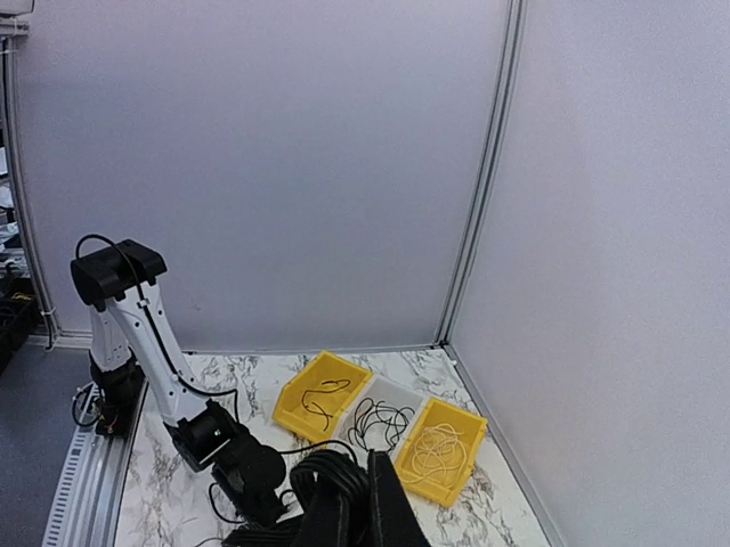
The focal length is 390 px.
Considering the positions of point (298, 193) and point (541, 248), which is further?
point (298, 193)

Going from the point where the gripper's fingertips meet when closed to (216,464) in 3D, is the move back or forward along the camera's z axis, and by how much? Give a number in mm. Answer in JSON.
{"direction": "forward", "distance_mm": 341}

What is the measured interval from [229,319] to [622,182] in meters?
0.838

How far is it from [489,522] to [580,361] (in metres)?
0.313

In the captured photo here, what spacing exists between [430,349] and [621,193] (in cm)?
62.1

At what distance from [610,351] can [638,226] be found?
0.611 feet

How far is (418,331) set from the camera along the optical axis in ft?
3.374

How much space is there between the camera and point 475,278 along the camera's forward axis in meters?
0.907

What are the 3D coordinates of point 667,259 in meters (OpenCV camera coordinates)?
(0.398, -0.015, 0.393)

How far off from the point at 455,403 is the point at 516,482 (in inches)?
9.01

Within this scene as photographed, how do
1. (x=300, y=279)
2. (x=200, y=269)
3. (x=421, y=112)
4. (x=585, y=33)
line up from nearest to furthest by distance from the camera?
(x=585, y=33), (x=421, y=112), (x=200, y=269), (x=300, y=279)

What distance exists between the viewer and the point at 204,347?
912 millimetres

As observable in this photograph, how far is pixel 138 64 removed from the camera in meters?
0.597

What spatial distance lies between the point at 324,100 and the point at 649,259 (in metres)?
0.621

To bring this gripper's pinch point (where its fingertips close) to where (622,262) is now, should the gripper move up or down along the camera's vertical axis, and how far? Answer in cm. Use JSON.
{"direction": "up", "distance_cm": 6.3}

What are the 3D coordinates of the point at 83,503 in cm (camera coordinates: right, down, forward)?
(-45.0, 38.5, 46.2)

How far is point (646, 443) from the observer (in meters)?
0.396

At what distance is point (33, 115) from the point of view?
575 mm

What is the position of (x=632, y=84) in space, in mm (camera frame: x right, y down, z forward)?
(396, -265, 422)

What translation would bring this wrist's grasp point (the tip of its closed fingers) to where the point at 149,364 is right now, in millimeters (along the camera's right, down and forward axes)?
(-247, 60, 324)

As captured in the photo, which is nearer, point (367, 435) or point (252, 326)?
point (367, 435)

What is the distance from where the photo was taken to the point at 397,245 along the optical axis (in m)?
0.895

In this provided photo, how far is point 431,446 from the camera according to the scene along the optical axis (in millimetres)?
691

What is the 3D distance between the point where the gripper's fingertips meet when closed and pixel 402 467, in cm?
59.0

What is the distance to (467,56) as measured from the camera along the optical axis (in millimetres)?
718

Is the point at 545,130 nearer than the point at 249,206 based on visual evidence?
Yes

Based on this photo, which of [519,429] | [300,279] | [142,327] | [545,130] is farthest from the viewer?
[300,279]
